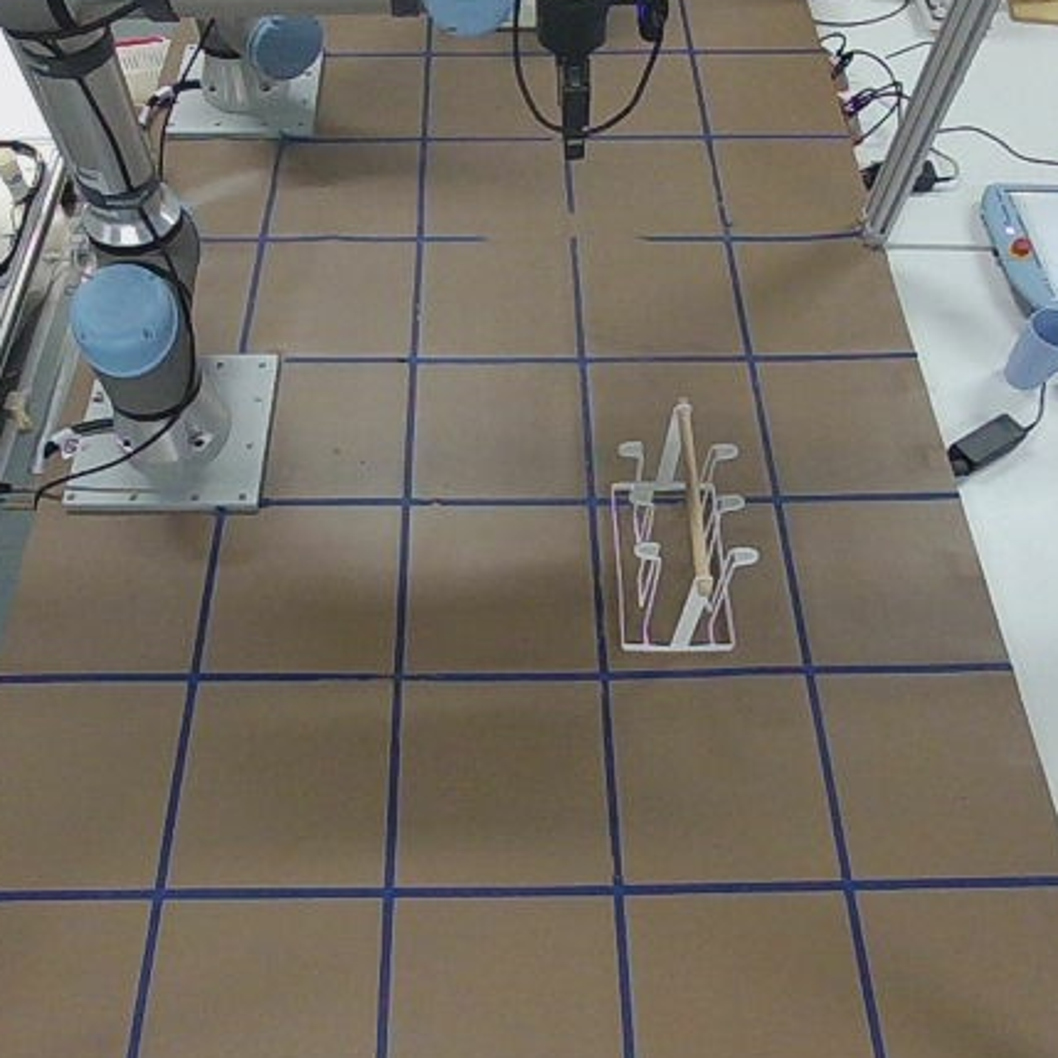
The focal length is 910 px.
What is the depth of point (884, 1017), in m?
0.884
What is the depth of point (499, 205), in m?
1.457
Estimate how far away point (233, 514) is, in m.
1.174
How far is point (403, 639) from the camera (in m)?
1.088
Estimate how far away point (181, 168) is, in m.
1.497
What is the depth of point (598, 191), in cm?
147.8
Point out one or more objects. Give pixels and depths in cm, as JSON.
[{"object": "black power adapter", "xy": [967, 455], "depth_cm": 127.6}, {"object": "blue cup on desk", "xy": [1051, 336], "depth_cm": 130.9}, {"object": "aluminium frame post", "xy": [967, 18], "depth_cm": 110.4}]
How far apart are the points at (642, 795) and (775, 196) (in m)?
1.001
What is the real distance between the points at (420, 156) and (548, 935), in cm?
121.5
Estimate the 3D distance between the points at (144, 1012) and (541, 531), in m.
0.678
